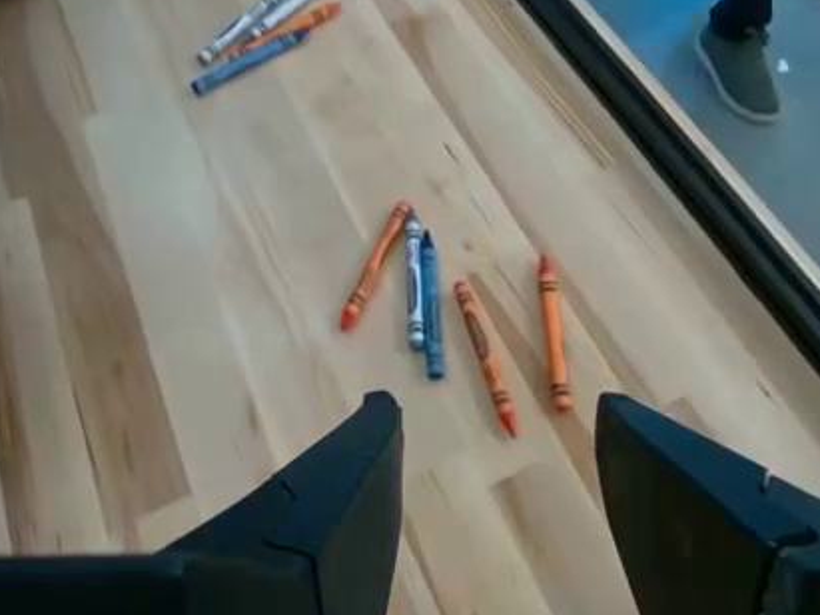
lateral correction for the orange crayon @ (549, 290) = 0.045 m to the right
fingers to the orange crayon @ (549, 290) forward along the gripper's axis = 0.247 m
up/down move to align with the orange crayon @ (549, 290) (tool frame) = 0.062 m down
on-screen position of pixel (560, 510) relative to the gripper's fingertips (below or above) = below
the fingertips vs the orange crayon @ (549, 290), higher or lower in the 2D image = lower
